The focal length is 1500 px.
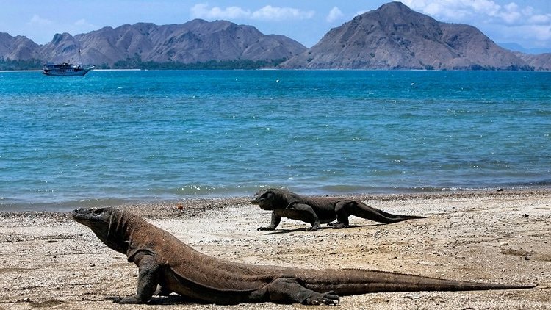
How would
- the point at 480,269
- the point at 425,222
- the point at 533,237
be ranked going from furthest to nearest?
the point at 425,222 > the point at 533,237 > the point at 480,269

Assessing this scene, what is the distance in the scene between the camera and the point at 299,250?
20421 millimetres

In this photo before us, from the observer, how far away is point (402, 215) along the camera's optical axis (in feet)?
84.2

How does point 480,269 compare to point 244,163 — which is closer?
point 480,269

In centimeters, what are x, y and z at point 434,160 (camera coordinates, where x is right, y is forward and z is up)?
(522, 4920, -18)

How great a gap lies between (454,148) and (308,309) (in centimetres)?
4230

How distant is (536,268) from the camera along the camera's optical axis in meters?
17.3

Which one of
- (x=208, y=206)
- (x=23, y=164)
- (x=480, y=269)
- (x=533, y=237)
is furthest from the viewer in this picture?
(x=23, y=164)

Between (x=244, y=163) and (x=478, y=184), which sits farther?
(x=244, y=163)

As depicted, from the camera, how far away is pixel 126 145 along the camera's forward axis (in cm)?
5858

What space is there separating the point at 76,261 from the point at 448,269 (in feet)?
16.7

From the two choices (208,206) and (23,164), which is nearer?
(208,206)

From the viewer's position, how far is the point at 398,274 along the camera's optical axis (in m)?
15.3

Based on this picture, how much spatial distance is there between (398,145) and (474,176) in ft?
48.5

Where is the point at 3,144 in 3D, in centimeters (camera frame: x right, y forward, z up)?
(-1073, 5911, 42)

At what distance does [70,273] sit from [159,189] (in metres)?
20.3

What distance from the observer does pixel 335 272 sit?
49.7 ft

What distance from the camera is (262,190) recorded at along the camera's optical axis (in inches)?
1003

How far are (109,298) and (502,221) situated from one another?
9.81 m

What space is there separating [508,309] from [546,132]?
178 ft

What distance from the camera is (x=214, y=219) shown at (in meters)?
27.9

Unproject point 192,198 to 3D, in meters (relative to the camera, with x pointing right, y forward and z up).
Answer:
(-2.00, 35.92, -1.05)

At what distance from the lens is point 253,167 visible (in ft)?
151
